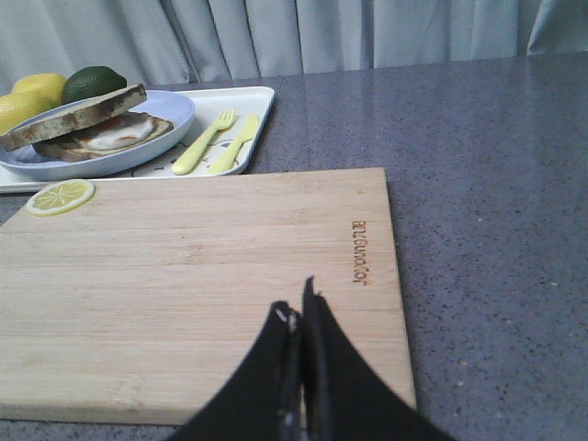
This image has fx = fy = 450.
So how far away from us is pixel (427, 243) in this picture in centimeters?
Roughly 33.8 cm.
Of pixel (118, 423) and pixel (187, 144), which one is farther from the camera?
Pixel (187, 144) lies farther out.
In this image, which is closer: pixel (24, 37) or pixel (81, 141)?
Closer: pixel (81, 141)
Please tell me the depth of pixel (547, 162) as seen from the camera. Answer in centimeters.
42.0 cm from the camera.
